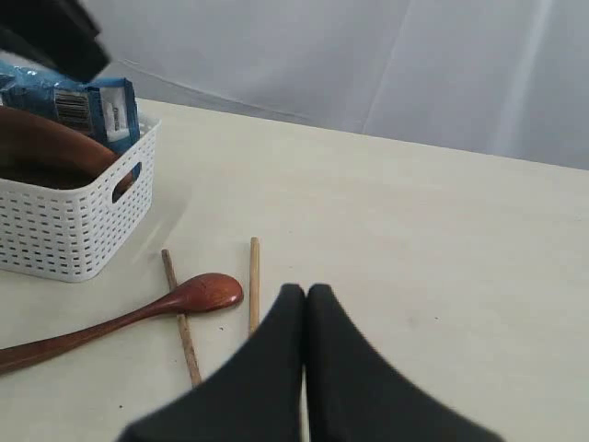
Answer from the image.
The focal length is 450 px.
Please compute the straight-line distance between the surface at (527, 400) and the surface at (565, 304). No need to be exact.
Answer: 139 mm.
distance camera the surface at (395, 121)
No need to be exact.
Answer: 1040 mm.
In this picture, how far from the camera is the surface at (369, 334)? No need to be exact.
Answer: 365 mm.
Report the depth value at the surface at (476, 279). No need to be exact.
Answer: 444 mm.
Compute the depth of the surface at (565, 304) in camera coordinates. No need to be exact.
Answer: 434 mm.
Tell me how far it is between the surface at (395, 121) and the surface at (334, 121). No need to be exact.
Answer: 140 mm.
